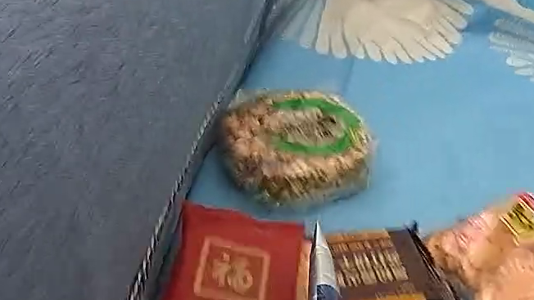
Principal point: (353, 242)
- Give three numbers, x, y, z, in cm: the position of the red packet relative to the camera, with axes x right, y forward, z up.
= [-4.0, 24.0, -2.3]
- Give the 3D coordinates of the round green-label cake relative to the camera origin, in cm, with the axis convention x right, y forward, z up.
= [-1.8, 31.8, 4.5]
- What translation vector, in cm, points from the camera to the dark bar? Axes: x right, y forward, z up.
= [2.1, 27.6, -1.9]
